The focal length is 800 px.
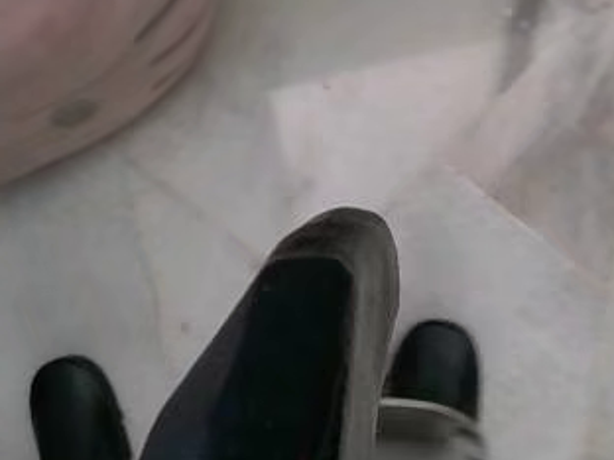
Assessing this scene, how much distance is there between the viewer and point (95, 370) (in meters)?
0.68

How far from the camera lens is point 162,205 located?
669 mm

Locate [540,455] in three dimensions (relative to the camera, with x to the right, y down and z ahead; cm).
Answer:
(18.4, 17.6, 62.0)

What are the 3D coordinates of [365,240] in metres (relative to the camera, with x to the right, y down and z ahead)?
(0.006, 0.001, 0.085)

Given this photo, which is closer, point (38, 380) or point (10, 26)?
point (10, 26)

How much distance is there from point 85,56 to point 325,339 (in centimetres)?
45.8

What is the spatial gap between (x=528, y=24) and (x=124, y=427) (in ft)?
1.53

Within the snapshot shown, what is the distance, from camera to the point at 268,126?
653 millimetres

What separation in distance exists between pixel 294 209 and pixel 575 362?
0.26 m

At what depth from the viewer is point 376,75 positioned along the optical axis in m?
0.64

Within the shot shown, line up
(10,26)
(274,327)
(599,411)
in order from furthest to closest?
(599,411) > (10,26) > (274,327)

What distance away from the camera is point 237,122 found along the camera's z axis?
656mm

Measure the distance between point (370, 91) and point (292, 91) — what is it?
64mm

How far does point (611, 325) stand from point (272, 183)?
0.965 ft

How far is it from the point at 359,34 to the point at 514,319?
26.2cm

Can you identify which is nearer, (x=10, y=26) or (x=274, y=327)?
(x=274, y=327)

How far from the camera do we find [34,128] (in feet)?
1.77

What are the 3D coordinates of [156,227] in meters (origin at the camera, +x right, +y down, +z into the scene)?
(-0.123, -0.004, 0.671)

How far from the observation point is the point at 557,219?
0.62 metres

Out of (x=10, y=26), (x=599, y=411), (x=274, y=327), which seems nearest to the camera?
(x=274, y=327)

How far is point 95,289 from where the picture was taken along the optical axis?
681 mm

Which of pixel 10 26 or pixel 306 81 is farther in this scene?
pixel 306 81

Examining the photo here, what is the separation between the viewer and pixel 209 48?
0.66 metres
